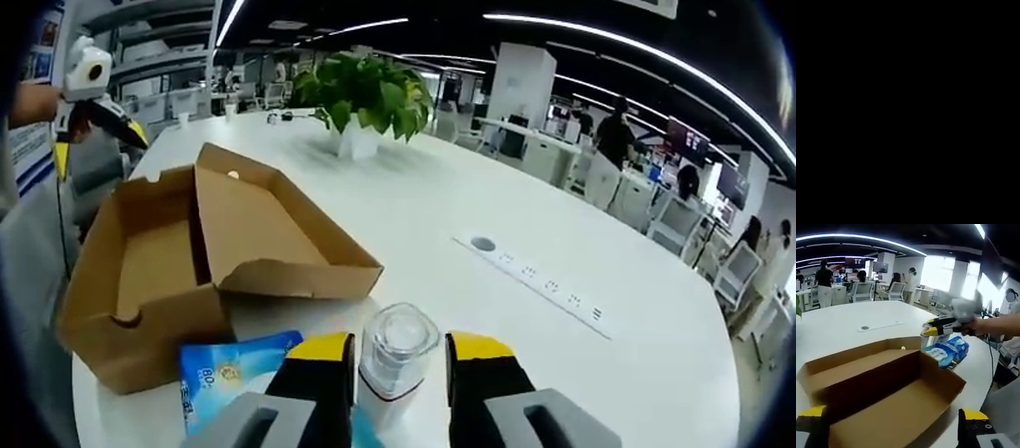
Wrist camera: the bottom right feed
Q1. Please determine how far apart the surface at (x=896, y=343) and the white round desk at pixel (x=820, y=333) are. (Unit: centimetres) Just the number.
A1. 39.5

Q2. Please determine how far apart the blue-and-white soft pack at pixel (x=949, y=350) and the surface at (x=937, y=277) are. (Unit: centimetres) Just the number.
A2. 483.5

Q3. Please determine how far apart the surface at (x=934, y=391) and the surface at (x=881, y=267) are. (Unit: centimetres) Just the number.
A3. 382.0

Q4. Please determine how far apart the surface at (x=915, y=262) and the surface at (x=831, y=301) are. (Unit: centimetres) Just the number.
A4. 426.1

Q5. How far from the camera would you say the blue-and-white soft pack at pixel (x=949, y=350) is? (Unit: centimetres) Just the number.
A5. 45.1

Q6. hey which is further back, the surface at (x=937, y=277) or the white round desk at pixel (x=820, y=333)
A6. surface at (x=937, y=277)

